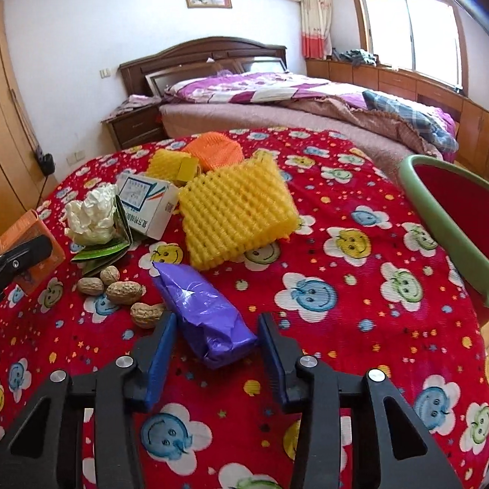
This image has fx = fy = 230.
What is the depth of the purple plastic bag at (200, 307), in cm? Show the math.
Real size ≈ 2.8 cm
Endpoints: (179, 323), (221, 293)
Size in the image = √((221 − 179)² + (323 − 293)²) = 52 px
Distance = focal length × real size ÷ size in the image = 230 × 2.8 ÷ 52 = 12.4 cm
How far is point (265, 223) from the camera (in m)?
0.139
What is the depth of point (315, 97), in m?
0.778
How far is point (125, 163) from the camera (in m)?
0.379
